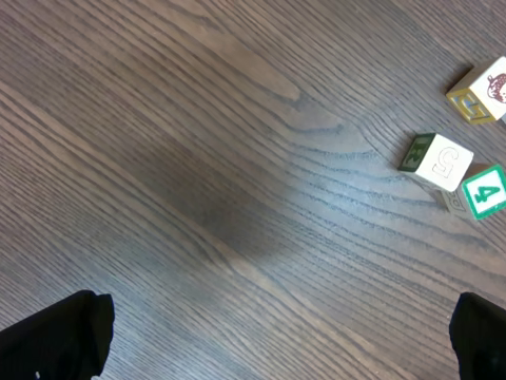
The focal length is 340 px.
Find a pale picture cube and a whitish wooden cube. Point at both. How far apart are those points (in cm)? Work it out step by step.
Pale picture cube: at (438, 159), depth ≈ 22.5 cm
Whitish wooden cube: at (486, 93), depth ≈ 22.3 cm
Gap in the image plane ≈ 5.3 cm
Depth gap = 22.5 - 22.3 = 0.2 cm
Straight-line distance = √(gap in the image plane² + depth gap²) = √(5.3² + 0.2²) = 5.3 cm
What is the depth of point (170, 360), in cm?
26.3
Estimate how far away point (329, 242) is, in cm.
25.9
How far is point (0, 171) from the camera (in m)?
0.243
